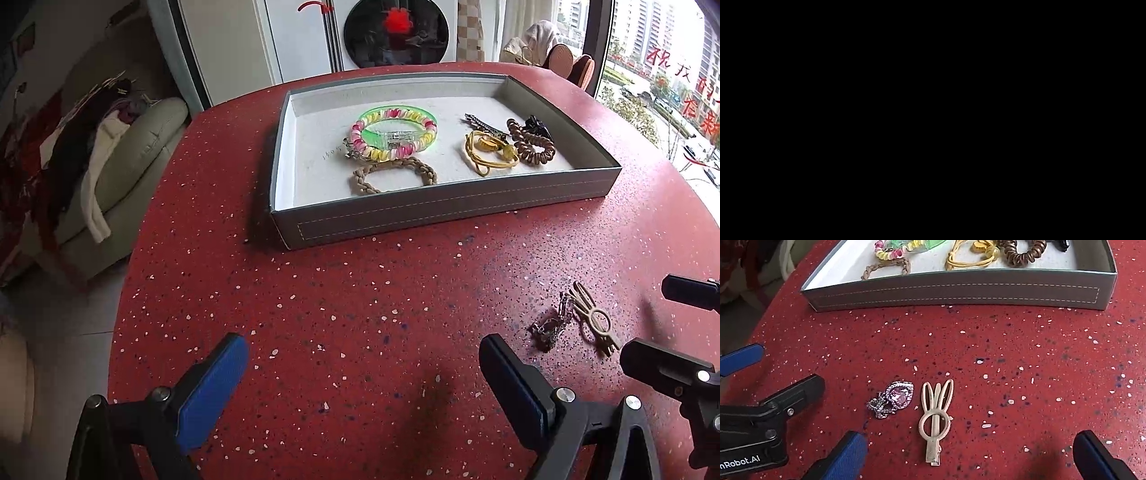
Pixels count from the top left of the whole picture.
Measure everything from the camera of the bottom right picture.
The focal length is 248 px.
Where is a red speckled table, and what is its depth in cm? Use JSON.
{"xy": [1136, 370], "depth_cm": 13.7}
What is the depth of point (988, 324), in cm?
18.1
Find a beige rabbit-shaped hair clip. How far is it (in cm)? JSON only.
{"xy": [936, 422], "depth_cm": 14.3}
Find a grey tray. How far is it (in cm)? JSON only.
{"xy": [959, 295], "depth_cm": 18.7}
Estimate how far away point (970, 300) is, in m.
0.188
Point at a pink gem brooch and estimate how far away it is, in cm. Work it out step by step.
Pixel: (893, 398)
Opposite edges: (884, 390), (901, 410)
Size in pixels = √((901 - 884)² + (410 - 390)²) = 26 px
Real size ≈ 1.7 cm
Depth = focal length · real size / size in pixels = 248 · 1.7 / 26 = 16.2 cm
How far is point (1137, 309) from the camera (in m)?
0.162
